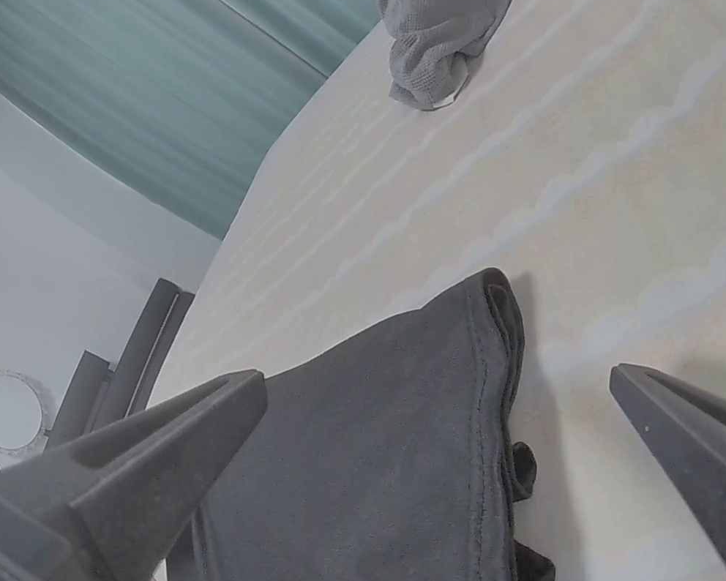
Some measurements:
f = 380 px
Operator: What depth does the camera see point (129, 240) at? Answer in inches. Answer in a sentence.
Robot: Point (129, 240) lies at roughly 93.9 inches from the camera.
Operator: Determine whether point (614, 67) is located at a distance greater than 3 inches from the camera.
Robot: yep
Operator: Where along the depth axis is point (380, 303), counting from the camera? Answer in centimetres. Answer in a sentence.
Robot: Point (380, 303) is at a depth of 26.3 centimetres.
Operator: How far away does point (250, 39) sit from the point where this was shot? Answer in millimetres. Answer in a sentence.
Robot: Looking through the camera, point (250, 39) is about 1462 millimetres away.
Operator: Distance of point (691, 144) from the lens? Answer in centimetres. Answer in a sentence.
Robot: The camera sees point (691, 144) at a depth of 10.7 centimetres.
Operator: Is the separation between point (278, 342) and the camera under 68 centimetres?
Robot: yep
